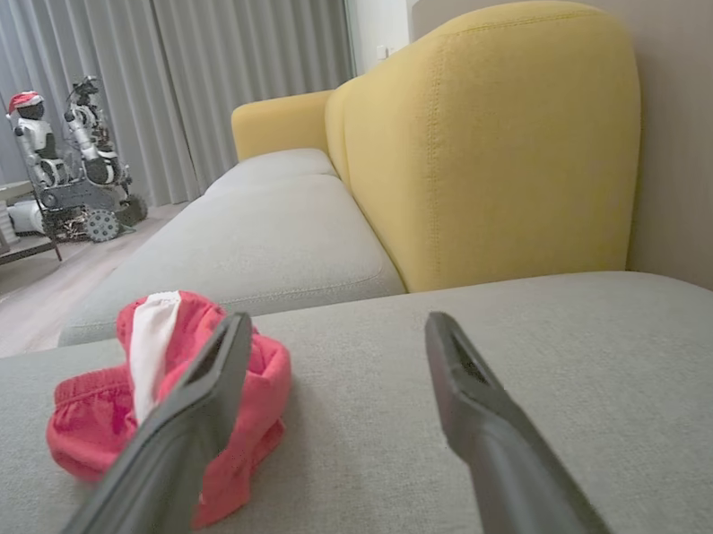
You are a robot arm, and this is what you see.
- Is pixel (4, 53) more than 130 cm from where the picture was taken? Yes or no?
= Yes.
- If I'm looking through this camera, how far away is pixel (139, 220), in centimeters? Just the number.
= 308
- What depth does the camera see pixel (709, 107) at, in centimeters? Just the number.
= 52
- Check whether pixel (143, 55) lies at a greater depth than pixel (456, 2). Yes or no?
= Yes.
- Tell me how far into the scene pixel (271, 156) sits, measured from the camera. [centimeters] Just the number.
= 259
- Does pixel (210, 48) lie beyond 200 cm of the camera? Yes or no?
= Yes.
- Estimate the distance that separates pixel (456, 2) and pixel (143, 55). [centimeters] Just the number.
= 300
